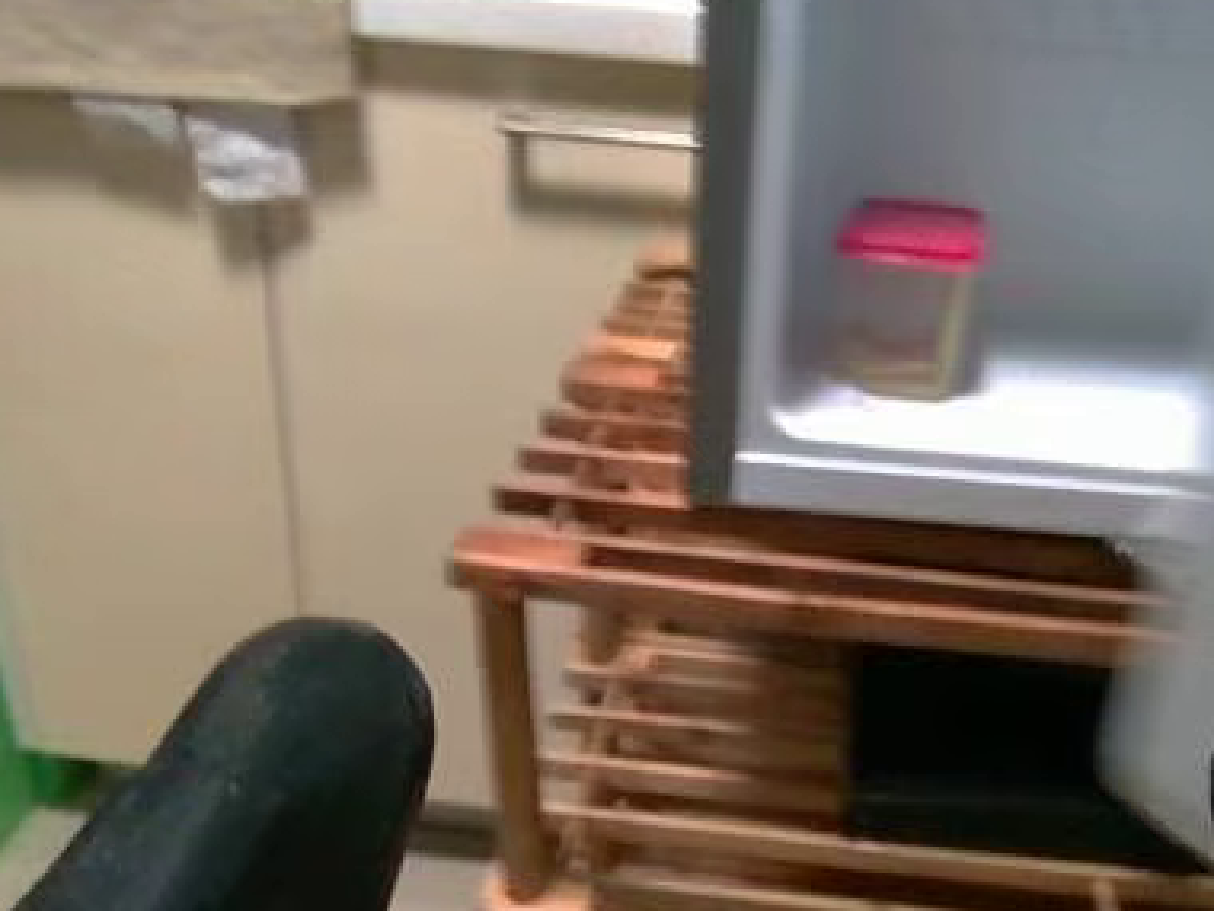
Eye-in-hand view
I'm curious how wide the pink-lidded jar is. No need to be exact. 6cm
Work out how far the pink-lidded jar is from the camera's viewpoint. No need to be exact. 56cm
